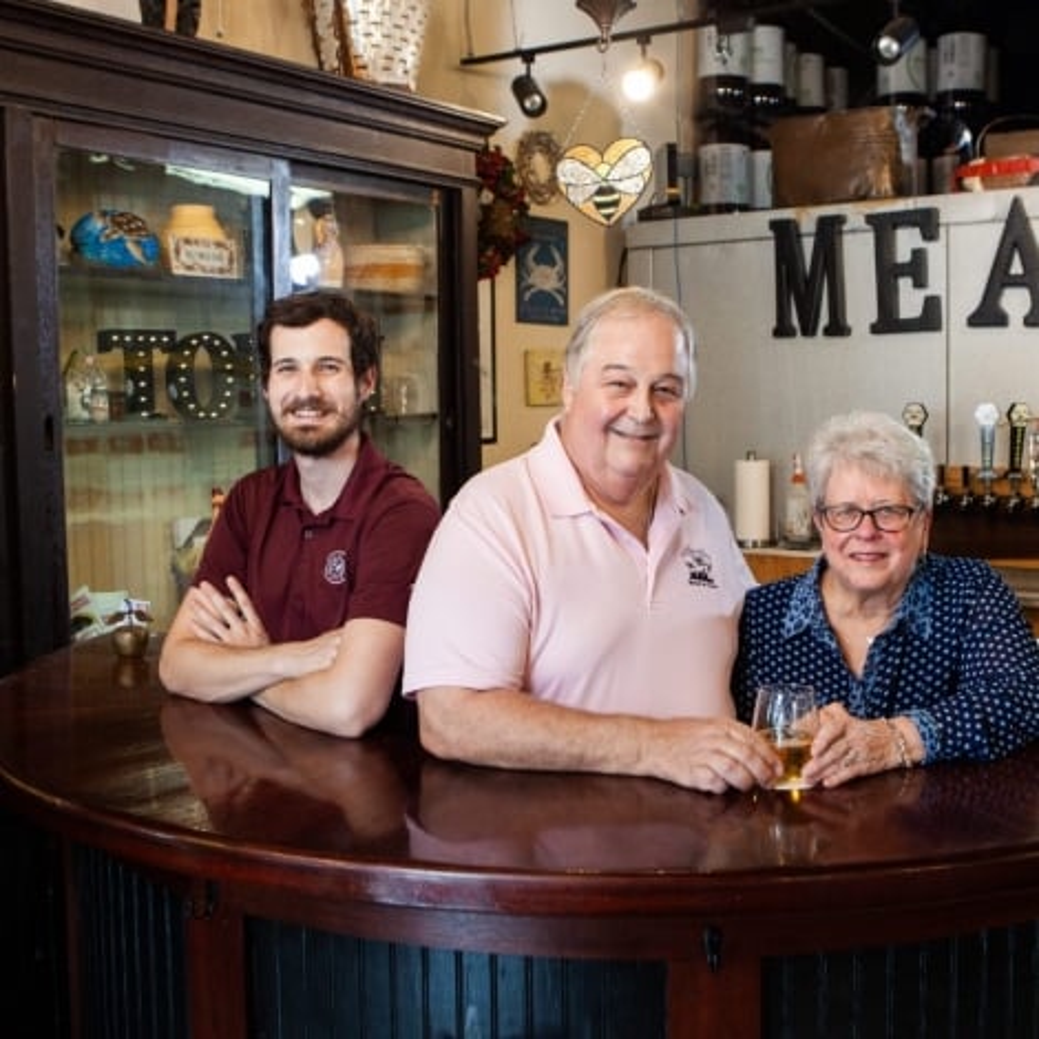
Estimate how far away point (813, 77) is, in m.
5.93
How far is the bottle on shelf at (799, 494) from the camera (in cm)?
513.7
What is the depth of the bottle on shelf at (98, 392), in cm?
345.9
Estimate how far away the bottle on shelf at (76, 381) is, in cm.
337.9
